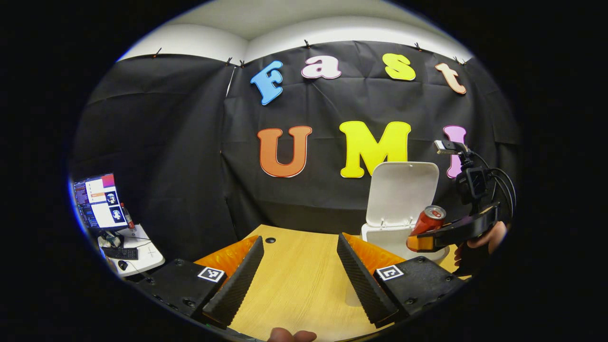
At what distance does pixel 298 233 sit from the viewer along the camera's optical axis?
2.370ft

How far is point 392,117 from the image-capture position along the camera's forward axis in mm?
577

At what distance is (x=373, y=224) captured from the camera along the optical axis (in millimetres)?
340

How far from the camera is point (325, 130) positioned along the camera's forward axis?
2.228 feet

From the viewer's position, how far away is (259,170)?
0.788m

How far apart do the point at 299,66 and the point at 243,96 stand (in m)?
0.380

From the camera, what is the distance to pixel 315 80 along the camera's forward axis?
64.6 cm

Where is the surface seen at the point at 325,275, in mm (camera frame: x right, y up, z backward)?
(76, -398, -418)

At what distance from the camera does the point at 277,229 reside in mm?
758

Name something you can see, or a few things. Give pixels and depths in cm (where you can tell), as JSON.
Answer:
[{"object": "can", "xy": [427, 221]}, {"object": "desktop", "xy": [297, 280], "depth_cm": 39.8}]

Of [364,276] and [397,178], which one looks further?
[397,178]

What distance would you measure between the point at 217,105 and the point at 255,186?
2.001 feet

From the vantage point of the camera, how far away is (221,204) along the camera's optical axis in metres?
0.803

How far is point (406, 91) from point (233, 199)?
1.179 meters

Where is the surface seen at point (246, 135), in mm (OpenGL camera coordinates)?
(-311, 249, -760)

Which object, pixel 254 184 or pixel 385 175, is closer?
pixel 385 175

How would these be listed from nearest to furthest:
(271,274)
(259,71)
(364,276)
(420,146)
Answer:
(364,276) < (271,274) < (420,146) < (259,71)

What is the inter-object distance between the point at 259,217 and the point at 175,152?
63.5 cm
